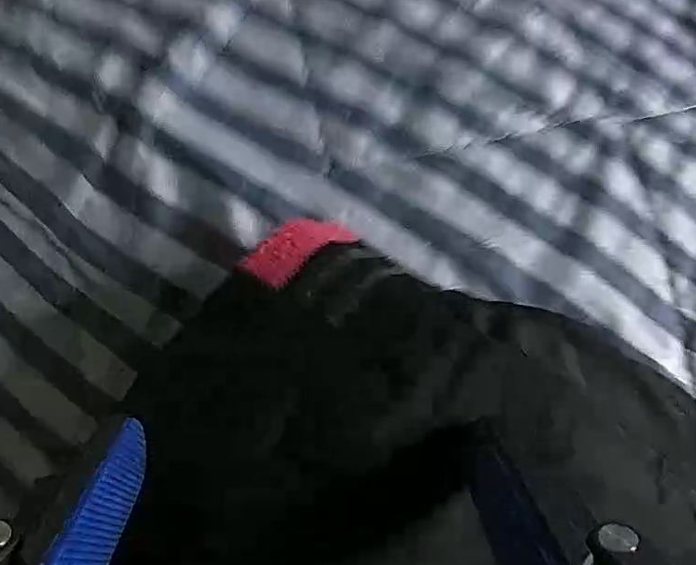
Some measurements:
Operator: Who's farther from the camera here, the surface at (647, 474) or the surface at (30, 20)? Format: JSON
Robot: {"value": "surface at (30, 20)"}
Operator: Which one is farther, camera-wise: the surface at (395, 440) or the surface at (670, 118)? Format: JSON
Robot: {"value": "surface at (670, 118)"}
Operator: is the surface at (43, 457) behind the surface at (673, 470) depth-wise
Format: JSON
Robot: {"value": true}
Operator: From this vantage point, how far off is the surface at (597, 165)? Report lengths in cm. Format: JSON
Robot: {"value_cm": 21.4}
